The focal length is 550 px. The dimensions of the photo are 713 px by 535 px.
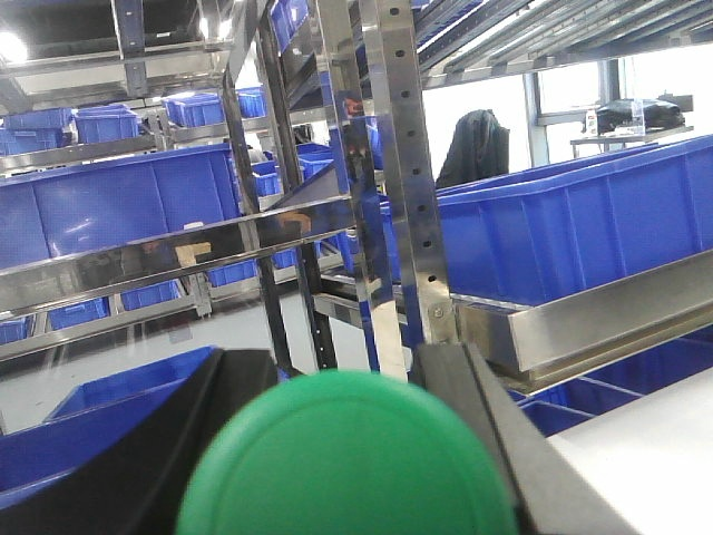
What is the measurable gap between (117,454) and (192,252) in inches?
21.10

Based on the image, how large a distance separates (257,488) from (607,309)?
703mm

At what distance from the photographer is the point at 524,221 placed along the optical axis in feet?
2.294

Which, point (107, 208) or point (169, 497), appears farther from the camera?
point (107, 208)

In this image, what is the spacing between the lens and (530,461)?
0.081 m

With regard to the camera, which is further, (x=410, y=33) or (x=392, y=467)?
(x=410, y=33)

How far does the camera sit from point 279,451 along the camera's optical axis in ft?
0.243

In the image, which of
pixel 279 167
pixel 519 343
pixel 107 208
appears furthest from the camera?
pixel 279 167

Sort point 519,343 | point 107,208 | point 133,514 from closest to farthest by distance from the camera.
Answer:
point 133,514, point 519,343, point 107,208

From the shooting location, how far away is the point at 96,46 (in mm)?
999

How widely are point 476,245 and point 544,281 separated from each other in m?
0.145

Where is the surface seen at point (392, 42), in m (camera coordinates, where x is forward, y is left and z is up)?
(0.673, -0.058, 0.247)

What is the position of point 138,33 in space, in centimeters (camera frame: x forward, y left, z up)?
(94.1, 35.2, 36.0)

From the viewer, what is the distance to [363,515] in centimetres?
7.1

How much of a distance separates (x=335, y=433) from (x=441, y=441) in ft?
0.047

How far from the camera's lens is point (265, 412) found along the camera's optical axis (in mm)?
77

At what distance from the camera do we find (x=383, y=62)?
674 mm

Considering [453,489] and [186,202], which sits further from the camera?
[186,202]

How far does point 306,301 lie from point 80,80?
671 millimetres

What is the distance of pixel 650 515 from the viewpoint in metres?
0.547

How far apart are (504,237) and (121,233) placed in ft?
2.049

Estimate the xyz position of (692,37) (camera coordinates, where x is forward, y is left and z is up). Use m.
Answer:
(1.739, -1.092, 0.655)

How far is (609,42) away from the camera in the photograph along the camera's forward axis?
1.757 m
